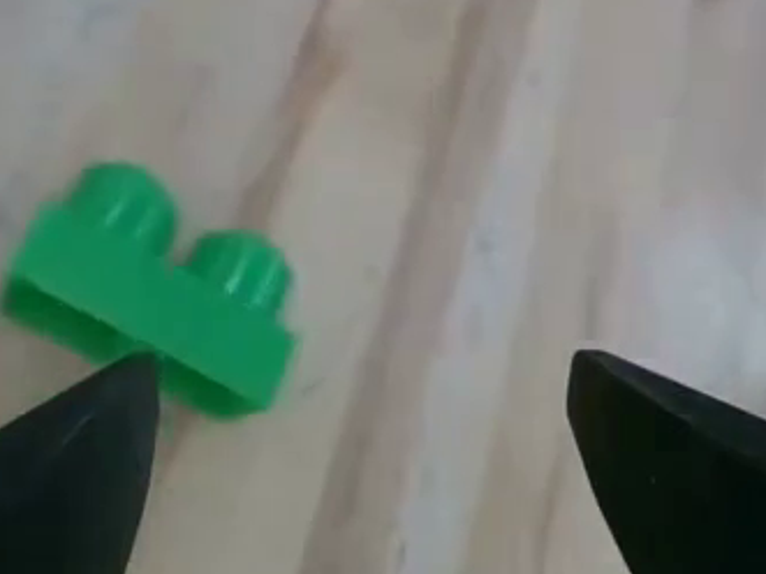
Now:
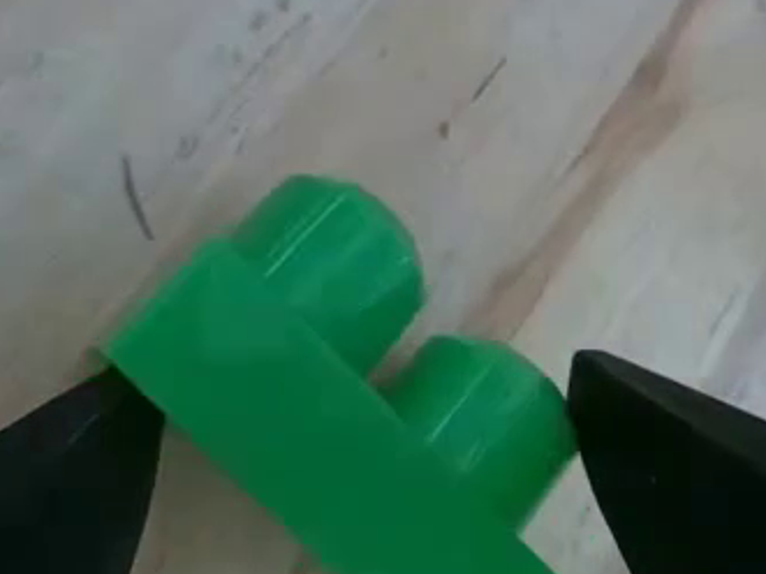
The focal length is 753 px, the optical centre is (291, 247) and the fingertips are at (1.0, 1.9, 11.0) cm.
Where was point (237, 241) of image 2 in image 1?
[68, 204]
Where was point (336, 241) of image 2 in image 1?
[140, 195]
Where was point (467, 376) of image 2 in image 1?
[240, 252]
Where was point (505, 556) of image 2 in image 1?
[270, 334]
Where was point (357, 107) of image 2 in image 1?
[121, 115]
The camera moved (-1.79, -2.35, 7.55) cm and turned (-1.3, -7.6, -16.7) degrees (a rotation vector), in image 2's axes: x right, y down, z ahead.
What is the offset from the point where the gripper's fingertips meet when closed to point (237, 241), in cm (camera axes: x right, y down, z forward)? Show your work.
Match in image 1: (68, 204)
Lens distortion: small
With the camera's turn undone = (68, 204) rotated by (1.3, 7.6, 16.7) degrees = (195, 142)
Disparity in y = 142 - 241 = -99 px
Pixels from centre = 142 - 247 = -105 px
Depth = (focal length × move down - pixels from centre × move ahead) / disparity = (753 × (-2.35) - (-105) × 7.55) / (-99) = (-1769.55 - (-792.75)) / (-99) = -976.8 / (-99) = 9.9 cm
Right of the camera = (x - centre x) × depth / focal length = (237 - 291) × 9.9 / 753 = -0.7 cm
Down from the camera = (y - centre y) × depth / focal length = (241 - 247) × 9.9 / 753 = -0.1 cm
From the fingertips = (right, down, depth) - fingertips = (-0.7, -0.1, 9.9) - (1.0, 1.9, 11.0) = (-1.7, -2.0, -1.1) cm
Would closing now pinch that exact spot? no
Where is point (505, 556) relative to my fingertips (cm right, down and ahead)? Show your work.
Match in image 1: (270, 334)
Lens distortion: small
With the camera's turn undone = (270, 334) rotated by (1.3, 7.6, 16.7) degrees = (347, 322)
Disparity in y = 322 - 556 = -234 px
Pixels from centre = 322 - 247 = 75 px
Depth = (focal length × move down - pixels from centre × move ahead) / disparity = (753 × (-2.35) - 75 × 7.55) / (-234) = (-1769.55 - 566.25) / (-234) = -2335.8 / (-234) = 10.0 cm
Right of the camera = (x - centre x) × depth / focal length = (505 - 291) × 10.0 / 753 = 2.8 cm
Down from the camera = (y - centre y) × depth / focal length = (556 - 247) × 10.0 / 753 = 4.1 cm
From the fingertips = (right, down, depth) - fingertips = (2.8, 4.1, 10.0) - (1.0, 1.9, 11.0) = (1.8, 2.2, -1.0) cm
Would closing now pinch that exact spot? maybe
